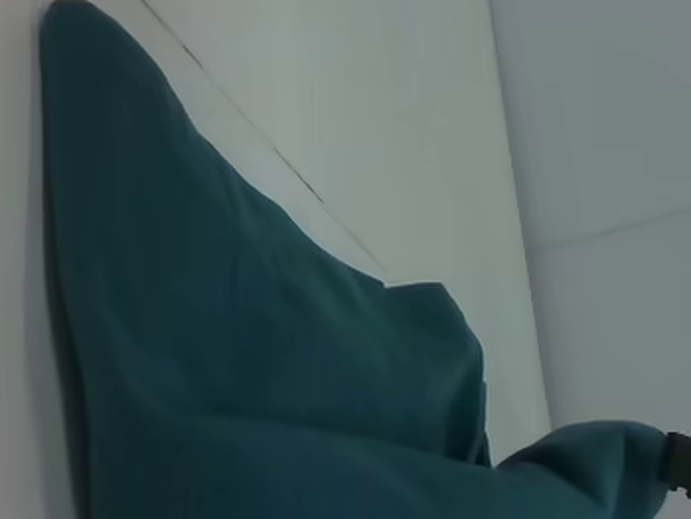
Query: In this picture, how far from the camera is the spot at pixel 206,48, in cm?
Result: About 50.1 cm
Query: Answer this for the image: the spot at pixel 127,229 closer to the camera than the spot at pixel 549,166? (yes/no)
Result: Yes
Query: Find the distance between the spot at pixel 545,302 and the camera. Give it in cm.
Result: About 102.0 cm
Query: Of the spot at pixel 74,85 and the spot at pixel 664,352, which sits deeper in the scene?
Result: The spot at pixel 664,352
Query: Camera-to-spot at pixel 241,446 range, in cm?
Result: About 35.4 cm
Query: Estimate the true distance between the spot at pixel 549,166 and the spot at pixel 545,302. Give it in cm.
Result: About 12.9 cm
